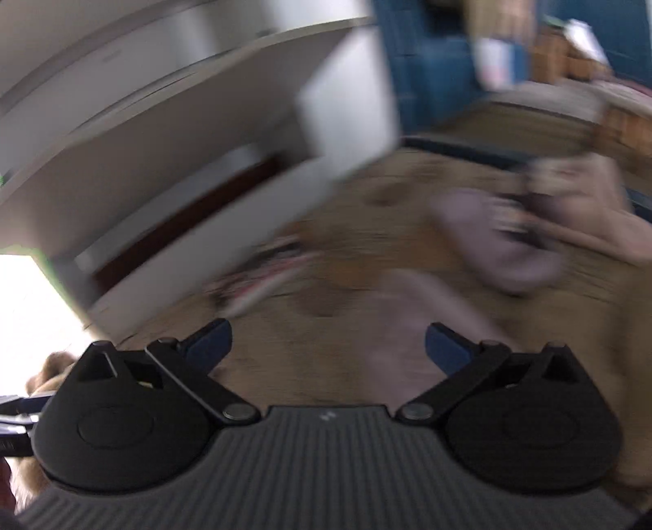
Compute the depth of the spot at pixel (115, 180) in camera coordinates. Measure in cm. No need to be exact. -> 28
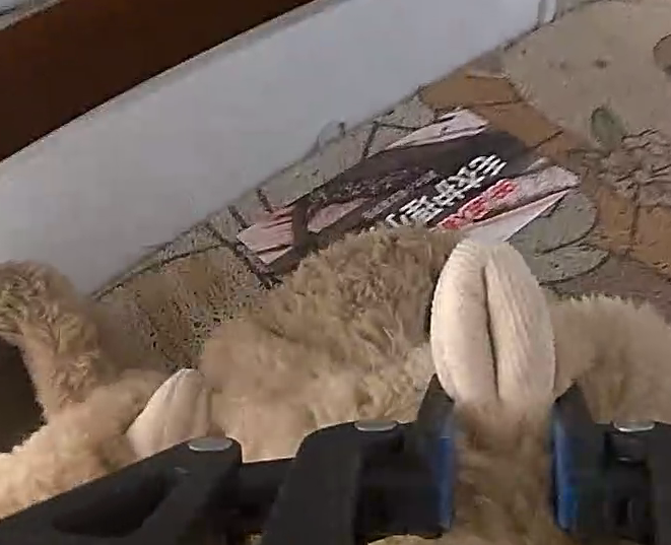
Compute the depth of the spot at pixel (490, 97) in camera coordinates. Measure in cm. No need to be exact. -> 44
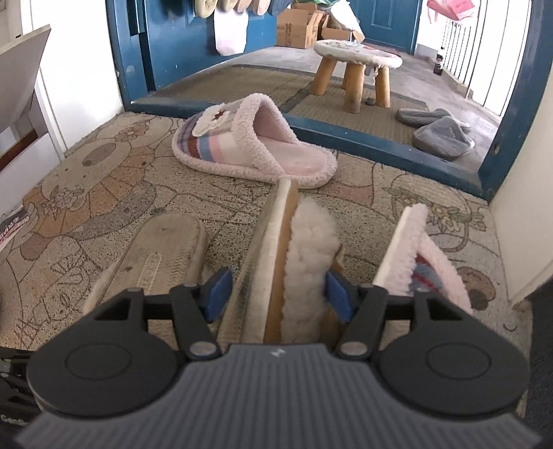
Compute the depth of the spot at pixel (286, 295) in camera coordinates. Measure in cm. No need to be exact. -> 12
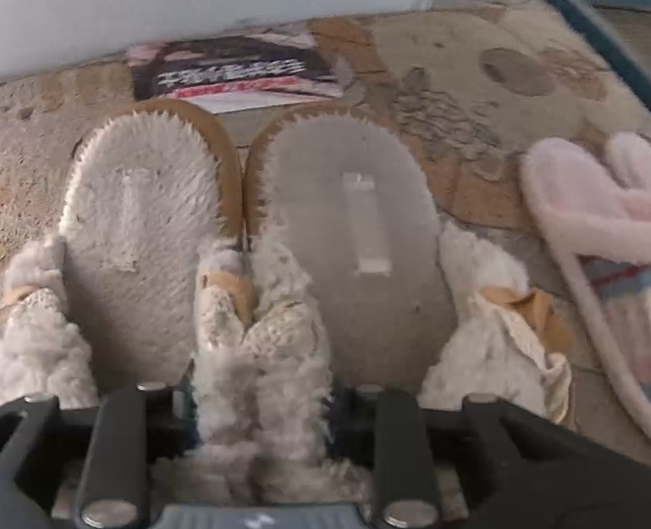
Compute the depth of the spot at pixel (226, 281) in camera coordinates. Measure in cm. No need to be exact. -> 13
